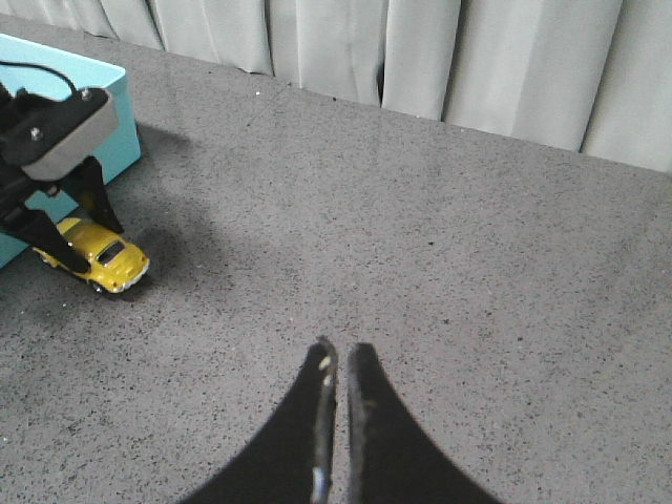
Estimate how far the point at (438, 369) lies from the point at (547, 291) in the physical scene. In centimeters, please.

13 centimeters.

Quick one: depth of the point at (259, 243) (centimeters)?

50 centimeters.

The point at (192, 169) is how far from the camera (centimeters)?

57 centimeters.

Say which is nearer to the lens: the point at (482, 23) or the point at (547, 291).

The point at (547, 291).

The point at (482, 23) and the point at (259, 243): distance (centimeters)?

34 centimeters.

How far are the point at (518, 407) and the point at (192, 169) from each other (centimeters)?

41 centimeters.

